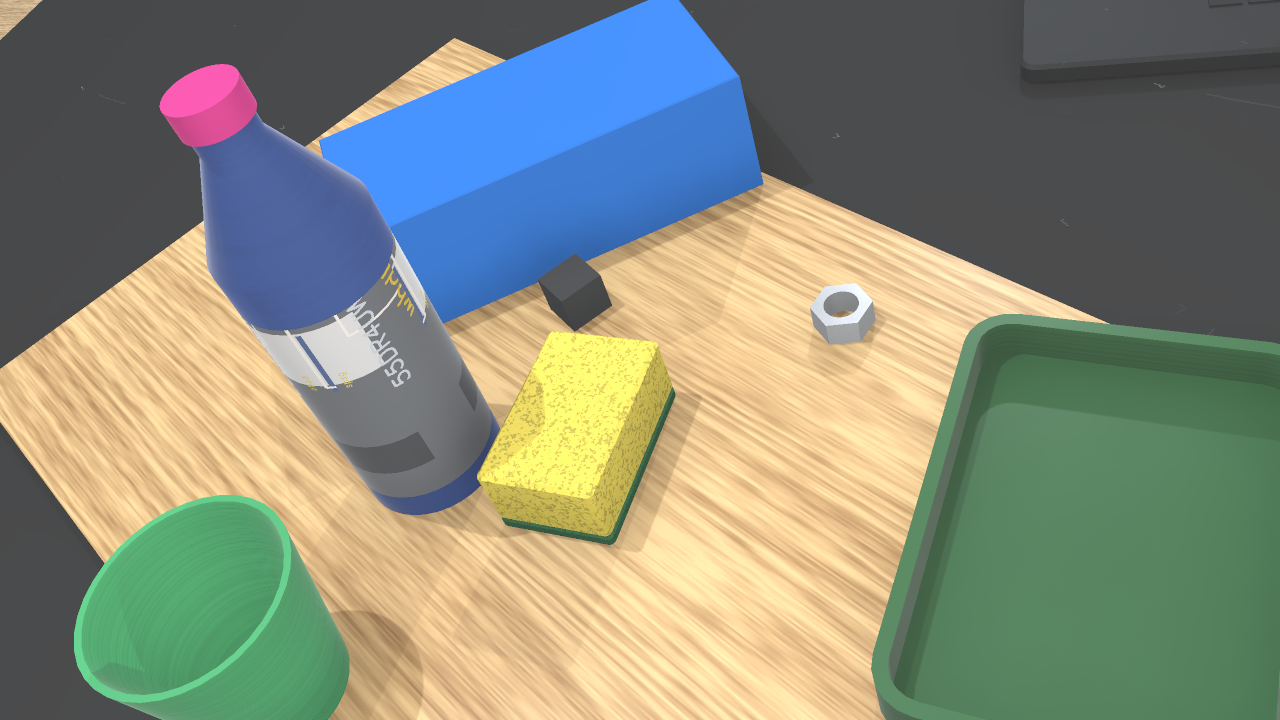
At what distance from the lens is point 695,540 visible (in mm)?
494

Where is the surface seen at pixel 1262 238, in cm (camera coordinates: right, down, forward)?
(28.5, -5.6, 52.6)

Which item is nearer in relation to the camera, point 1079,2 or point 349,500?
point 349,500

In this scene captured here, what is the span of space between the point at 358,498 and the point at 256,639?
145 millimetres

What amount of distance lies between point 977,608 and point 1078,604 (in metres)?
0.036

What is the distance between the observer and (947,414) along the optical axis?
476mm

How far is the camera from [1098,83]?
24.52 inches

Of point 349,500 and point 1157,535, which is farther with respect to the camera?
point 349,500

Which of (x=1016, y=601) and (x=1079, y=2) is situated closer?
(x=1016, y=601)

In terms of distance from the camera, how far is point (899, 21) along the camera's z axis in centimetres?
70.5

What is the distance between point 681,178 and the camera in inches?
24.08

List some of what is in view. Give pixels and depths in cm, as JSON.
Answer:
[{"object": "nut", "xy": [838, 303], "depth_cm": 55.4}, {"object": "sponge", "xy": [579, 436], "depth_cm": 49.6}]

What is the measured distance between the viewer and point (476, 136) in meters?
0.603

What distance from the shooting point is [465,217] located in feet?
1.913

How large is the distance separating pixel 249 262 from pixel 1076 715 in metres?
0.340

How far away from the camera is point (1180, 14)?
24.59 inches

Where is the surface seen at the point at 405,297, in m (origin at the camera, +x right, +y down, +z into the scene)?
(-0.096, -0.026, 0.470)

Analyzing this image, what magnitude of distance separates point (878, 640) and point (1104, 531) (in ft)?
0.340
